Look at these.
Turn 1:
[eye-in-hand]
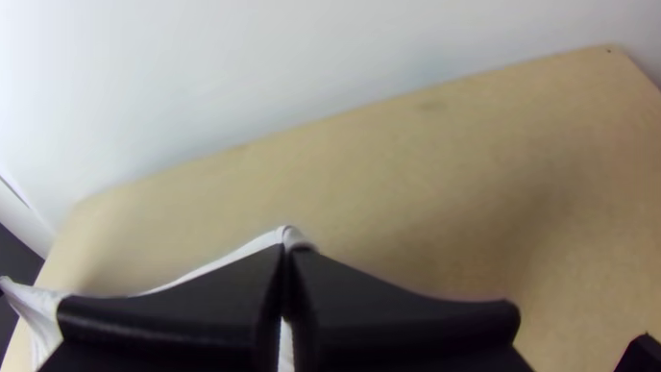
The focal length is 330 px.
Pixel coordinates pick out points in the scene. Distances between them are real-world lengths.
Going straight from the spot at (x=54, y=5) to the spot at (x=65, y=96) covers 0.19 m.
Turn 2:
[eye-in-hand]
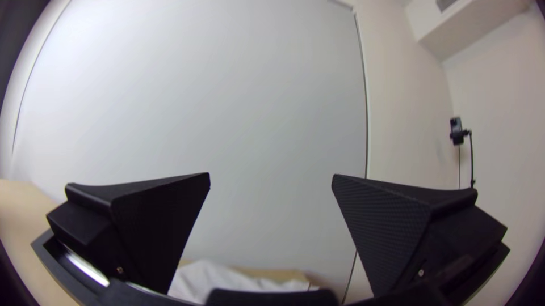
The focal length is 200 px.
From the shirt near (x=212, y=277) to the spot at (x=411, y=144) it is 0.95 m.
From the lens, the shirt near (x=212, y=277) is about 0.32 m away.
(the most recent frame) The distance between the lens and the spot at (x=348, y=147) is 0.66 m.
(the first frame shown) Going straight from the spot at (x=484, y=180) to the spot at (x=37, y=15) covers 0.68 m.
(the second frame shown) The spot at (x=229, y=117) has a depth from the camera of 0.58 m.
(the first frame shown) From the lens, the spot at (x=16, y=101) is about 0.45 m away.
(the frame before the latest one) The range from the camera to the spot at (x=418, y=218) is 0.29 m.
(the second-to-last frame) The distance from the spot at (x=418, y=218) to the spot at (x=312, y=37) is 0.26 m.
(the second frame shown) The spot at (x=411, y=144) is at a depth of 0.76 m.
